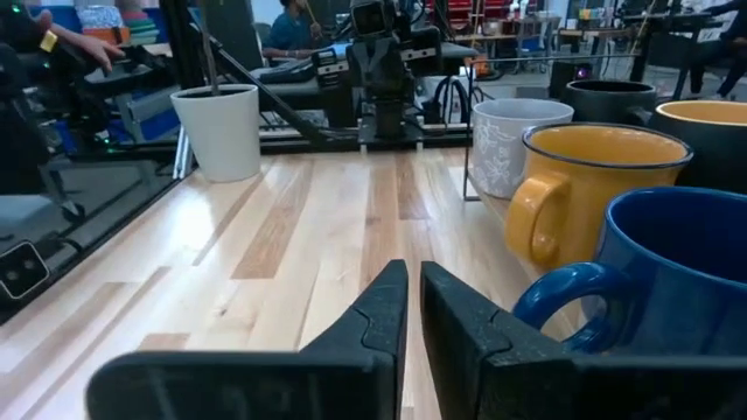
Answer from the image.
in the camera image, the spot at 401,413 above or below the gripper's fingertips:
below
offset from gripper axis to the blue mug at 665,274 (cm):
12 to the right, 3 down
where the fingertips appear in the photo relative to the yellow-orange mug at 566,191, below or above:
below
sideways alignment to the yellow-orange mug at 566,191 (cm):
12 to the right
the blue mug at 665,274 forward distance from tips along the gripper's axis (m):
0.05
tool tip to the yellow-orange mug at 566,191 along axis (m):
0.16
